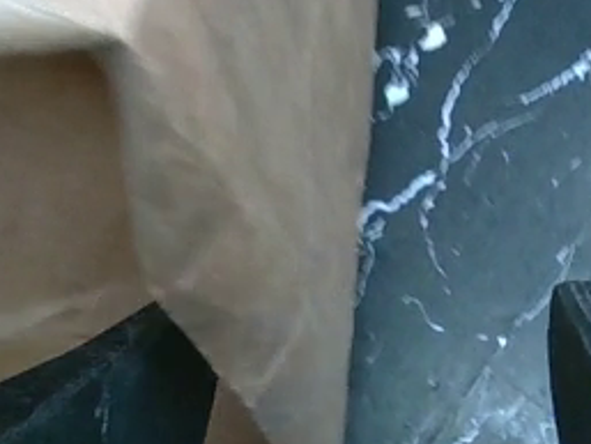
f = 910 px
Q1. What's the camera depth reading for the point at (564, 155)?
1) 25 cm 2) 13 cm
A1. 1)

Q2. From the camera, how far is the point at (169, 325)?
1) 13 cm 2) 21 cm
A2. 1)

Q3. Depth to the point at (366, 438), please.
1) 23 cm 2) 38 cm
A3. 1)

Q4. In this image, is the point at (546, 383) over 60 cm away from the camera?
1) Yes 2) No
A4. 2)

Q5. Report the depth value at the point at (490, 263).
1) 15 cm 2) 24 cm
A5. 2)

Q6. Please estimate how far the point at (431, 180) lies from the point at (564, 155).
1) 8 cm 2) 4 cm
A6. 2)

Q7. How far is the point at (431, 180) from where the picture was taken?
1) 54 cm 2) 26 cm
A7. 2)

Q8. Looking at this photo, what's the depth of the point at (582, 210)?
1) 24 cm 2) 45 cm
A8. 1)

